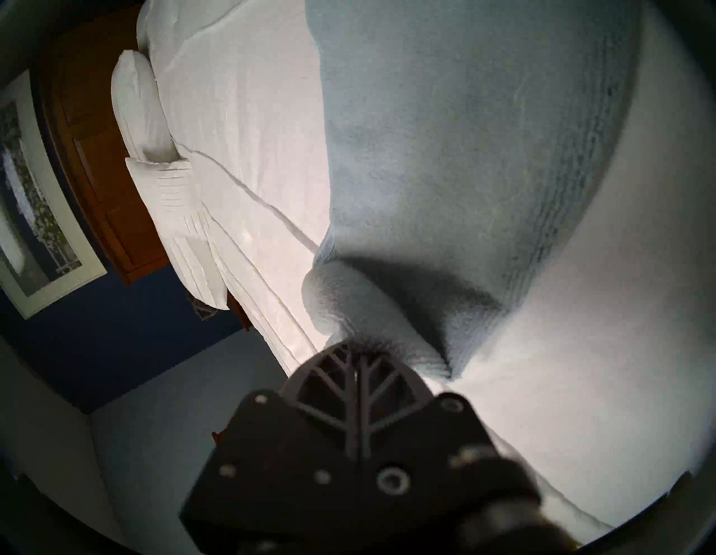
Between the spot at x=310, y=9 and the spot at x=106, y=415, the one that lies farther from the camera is the spot at x=106, y=415.
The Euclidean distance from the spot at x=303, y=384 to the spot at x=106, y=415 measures 126.5 inches.
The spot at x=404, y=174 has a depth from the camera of 4.8 inches.
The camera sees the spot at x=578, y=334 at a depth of 3.4 inches.
